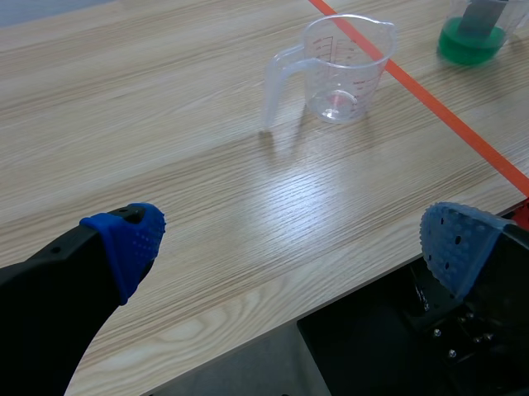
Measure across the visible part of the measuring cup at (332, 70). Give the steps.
Actual span ≈ 11.3 cm
Edges: (266, 70), (382, 70)
Span in pixels = 382 − 266 = 116 px
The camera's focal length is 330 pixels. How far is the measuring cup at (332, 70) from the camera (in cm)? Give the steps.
Distance = focal length × actual span / span in pixels = 330 × 11.3 / 116 = 32.1 cm
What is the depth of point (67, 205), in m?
0.326
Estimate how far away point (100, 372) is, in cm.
24.3
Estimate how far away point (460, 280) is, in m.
0.093
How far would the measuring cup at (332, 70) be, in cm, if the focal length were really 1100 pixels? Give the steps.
Distance = focal length × actual span / span in pixels = 1100 × 11.3 / 116 = 107.2 cm
